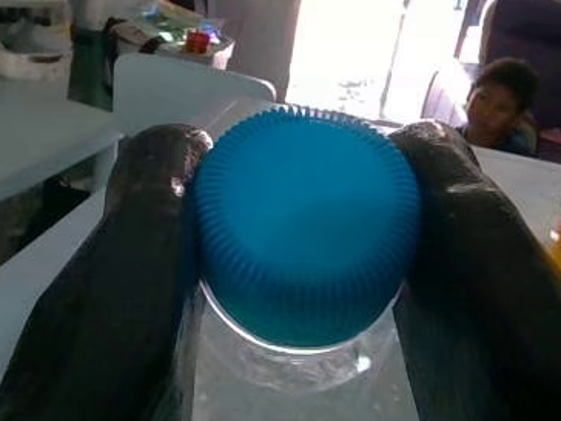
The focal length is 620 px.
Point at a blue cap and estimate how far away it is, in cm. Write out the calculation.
Location: (307, 198)
Opposite edges: (306, 110), (306, 347)
Size in pixels = 347 - 110 = 237 px
Real size ~ 3.1 cm
Depth = focal length * real size / size in pixels = 620 * 3.1 / 237 = 8.1 cm
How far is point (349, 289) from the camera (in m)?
0.073
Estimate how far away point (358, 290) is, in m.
0.074
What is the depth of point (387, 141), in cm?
8.2
